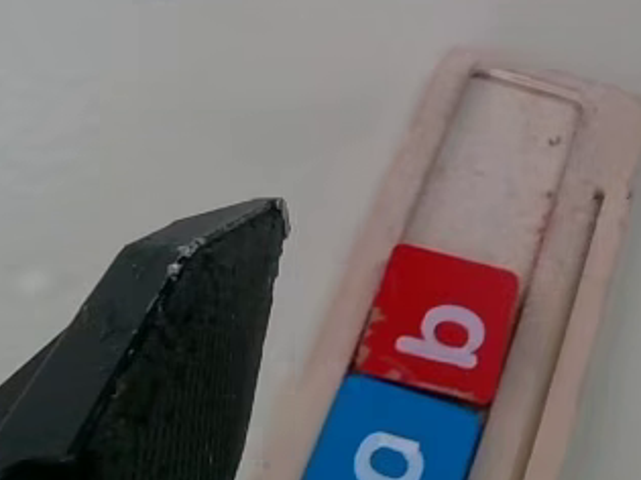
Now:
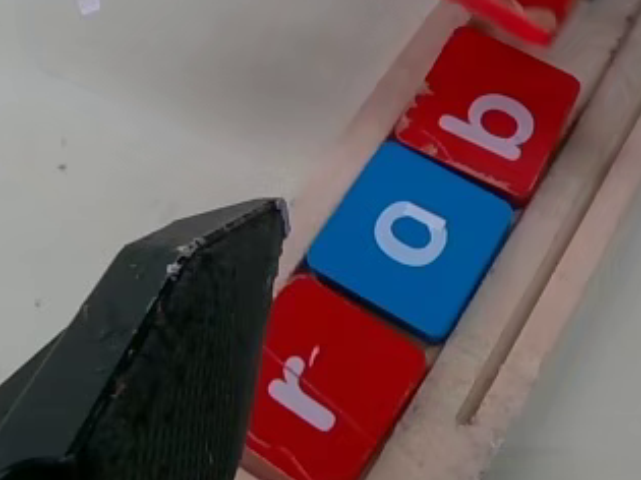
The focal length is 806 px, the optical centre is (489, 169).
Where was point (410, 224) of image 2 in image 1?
[386, 455]
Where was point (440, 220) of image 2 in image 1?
[414, 444]
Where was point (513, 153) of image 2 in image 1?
[470, 361]
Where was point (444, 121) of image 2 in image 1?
[401, 342]
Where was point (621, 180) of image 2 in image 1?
[572, 361]
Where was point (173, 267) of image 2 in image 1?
on the gripper
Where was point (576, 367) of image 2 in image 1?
out of view
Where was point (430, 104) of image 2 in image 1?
[384, 329]
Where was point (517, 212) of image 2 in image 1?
[483, 417]
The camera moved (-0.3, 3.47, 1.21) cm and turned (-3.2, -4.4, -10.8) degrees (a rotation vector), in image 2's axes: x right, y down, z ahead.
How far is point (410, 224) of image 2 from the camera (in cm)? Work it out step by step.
Match in image 1: (386, 455)
Lens distortion: small
With the camera's turn undone = (386, 455) rotated by (3.2, 4.4, 10.8) degrees = (403, 385)
Parallax in y = 385 - 224 = 161 px
Pixels from centre = 385 - 169 = 216 px
Depth = (focal length × move down - pixels from centre × move ahead) / parallax = (806 × 3.47 - 216 × 1.21) / 161 = (2796.82 - 261.36) / 161 = 2535.46 / 161 = 15.7 cm
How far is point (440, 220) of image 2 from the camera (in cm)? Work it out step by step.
Match in image 1: (414, 444)
Lens distortion: small
With the camera's turn undone = (414, 444) rotated by (3.2, 4.4, 10.8) degrees = (432, 381)
Parallax in y = 381 - 220 = 161 px
Pixels from centre = 381 - 169 = 212 px
Depth = (focal length × move down - pixels from centre × move ahead) / parallax = (806 × 3.47 - 212 × 1.21) / 161 = (2796.82 - 256.52) / 161 = 2540.3 / 161 = 15.8 cm
